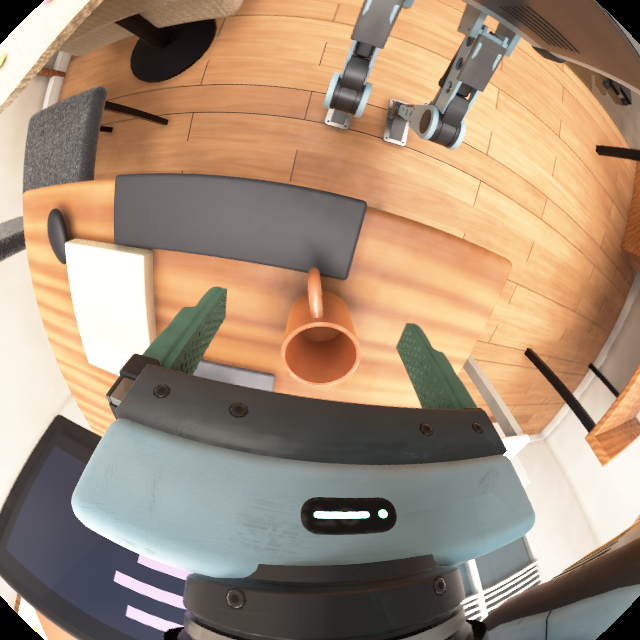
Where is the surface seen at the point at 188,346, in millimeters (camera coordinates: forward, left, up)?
(93, 53, -11)

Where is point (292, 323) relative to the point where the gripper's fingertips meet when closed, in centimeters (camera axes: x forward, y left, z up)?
(8.9, 2.4, -0.4)

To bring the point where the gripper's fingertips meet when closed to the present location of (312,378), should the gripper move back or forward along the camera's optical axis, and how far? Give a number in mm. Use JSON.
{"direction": "forward", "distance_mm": 107}

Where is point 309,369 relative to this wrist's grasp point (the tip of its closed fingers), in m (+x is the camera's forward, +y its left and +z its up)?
(0.118, 0.009, -0.053)

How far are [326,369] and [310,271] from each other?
0.352ft

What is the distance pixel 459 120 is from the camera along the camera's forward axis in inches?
14.84

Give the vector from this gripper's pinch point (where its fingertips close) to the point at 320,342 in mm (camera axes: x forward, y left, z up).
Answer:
(164, -2, -28)

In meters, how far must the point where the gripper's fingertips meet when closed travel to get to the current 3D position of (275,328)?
0.172

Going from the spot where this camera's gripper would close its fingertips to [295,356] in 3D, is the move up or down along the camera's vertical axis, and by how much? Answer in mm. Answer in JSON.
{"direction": "down", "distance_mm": 40}

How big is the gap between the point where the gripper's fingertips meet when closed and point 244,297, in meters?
0.168

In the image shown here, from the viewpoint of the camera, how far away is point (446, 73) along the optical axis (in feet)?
1.121

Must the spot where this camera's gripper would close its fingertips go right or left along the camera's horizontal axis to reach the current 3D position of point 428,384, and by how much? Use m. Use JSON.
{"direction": "right", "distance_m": 0.056}

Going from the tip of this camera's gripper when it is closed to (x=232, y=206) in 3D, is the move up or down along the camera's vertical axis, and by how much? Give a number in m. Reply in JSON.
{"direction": "up", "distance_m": 0.115}

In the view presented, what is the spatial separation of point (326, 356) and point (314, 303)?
0.301 ft

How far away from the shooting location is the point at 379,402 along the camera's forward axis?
38.7cm

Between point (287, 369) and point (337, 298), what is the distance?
9.6 cm

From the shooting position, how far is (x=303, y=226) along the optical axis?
244mm

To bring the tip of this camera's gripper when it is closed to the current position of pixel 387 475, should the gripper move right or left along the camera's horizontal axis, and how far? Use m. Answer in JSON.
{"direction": "right", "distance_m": 0.017}

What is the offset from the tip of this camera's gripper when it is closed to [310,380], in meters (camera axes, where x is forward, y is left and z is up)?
(0.104, 0.008, -0.062)

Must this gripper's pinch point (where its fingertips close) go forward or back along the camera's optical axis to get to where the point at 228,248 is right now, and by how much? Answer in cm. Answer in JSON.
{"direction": "forward", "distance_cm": 9.9}
